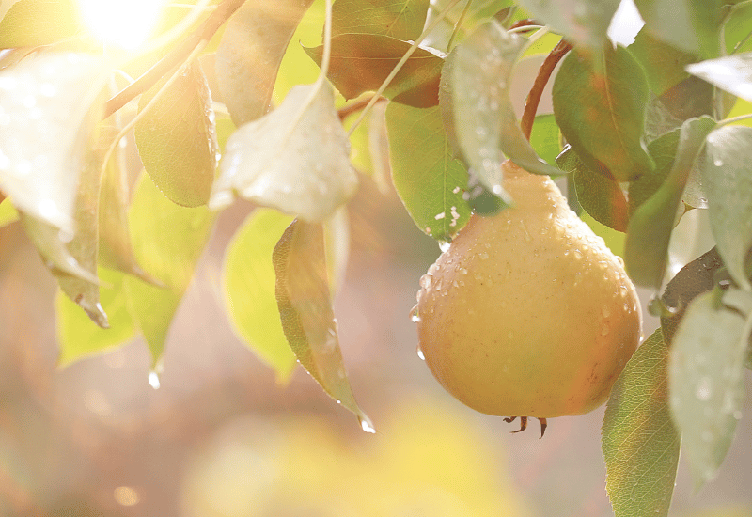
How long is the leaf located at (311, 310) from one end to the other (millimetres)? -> 62
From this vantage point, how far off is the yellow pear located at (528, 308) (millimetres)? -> 258
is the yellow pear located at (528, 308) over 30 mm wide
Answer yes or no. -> yes
